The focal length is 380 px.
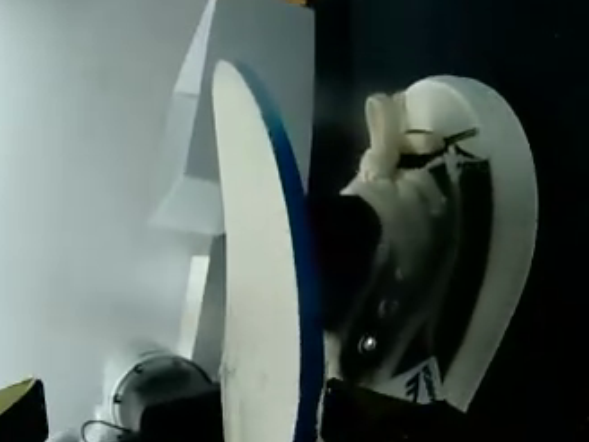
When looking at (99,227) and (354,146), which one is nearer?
(354,146)

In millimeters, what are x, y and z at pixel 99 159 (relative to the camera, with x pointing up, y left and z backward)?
(282, 819, -1461)

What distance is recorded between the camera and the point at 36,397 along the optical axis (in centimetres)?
8.0

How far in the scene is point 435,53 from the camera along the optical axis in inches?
10.59

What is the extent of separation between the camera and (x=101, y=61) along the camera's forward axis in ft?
4.83

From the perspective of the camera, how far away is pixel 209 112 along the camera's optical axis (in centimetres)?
38.7

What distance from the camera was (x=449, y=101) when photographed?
0.18 m

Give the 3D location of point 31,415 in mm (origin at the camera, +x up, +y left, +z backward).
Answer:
(-54, 69, -75)

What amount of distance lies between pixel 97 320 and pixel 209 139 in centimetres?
137.8

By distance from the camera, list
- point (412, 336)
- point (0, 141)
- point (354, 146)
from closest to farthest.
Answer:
point (412, 336), point (354, 146), point (0, 141)

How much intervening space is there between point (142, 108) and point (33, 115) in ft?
1.66

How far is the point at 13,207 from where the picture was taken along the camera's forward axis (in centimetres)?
128.9

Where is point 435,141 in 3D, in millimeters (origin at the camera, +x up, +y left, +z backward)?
(41, -75, -185)

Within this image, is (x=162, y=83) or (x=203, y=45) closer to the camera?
(x=203, y=45)

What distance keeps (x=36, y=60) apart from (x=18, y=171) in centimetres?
55.3

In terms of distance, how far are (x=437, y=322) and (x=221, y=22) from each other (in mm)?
405

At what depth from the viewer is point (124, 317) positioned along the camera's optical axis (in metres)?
1.48

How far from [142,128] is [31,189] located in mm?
565

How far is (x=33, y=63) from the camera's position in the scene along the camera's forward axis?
1339 millimetres

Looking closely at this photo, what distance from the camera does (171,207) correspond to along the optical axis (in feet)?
1.69

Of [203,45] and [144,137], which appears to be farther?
[144,137]

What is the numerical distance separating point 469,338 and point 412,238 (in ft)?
0.20

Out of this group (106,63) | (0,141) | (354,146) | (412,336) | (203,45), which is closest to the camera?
(412,336)
